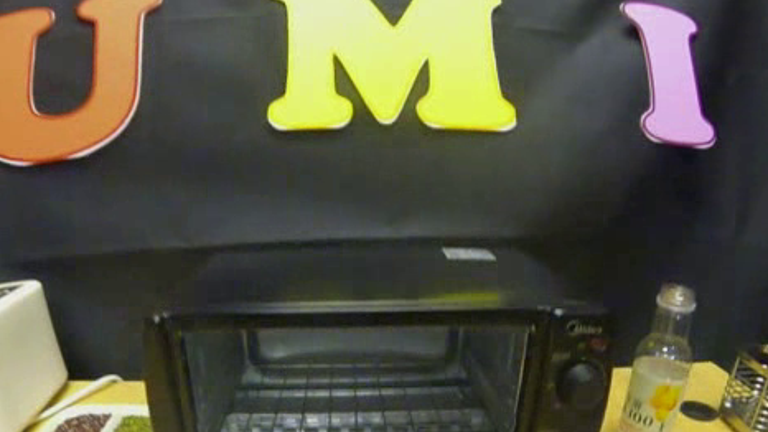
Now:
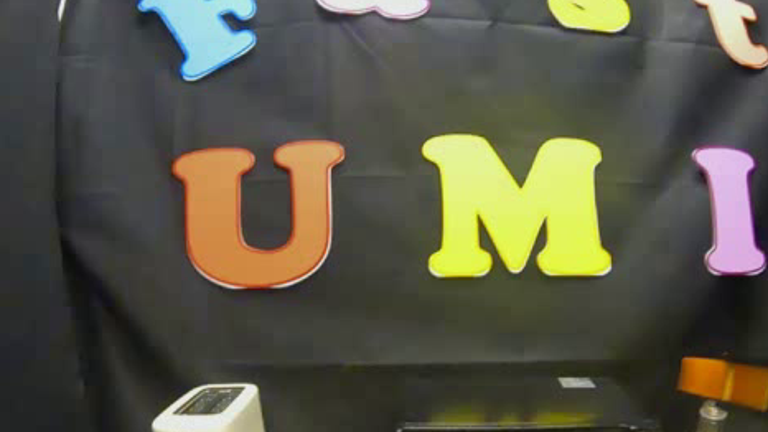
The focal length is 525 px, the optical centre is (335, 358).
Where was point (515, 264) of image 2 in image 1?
[385, 114]
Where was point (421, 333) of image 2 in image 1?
[261, 205]
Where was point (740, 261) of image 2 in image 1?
[685, 130]
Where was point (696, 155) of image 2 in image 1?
[625, 9]
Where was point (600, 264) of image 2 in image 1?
[502, 117]
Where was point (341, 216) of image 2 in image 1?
[156, 67]
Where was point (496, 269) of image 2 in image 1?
[360, 119]
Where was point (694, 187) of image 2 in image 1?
[623, 41]
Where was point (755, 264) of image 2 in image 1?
[703, 136]
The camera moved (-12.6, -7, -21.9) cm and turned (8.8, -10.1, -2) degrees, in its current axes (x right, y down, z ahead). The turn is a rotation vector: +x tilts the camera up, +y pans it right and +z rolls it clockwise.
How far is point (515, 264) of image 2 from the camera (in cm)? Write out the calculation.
Match in image 1: (385, 114)
Lens distortion: too large to triangulate
Depth by eye ~ 86.7 cm
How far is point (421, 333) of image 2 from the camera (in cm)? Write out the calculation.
Match in image 1: (261, 205)
Lens distortion: too large to triangulate
Depth by eye ~ 90.1 cm
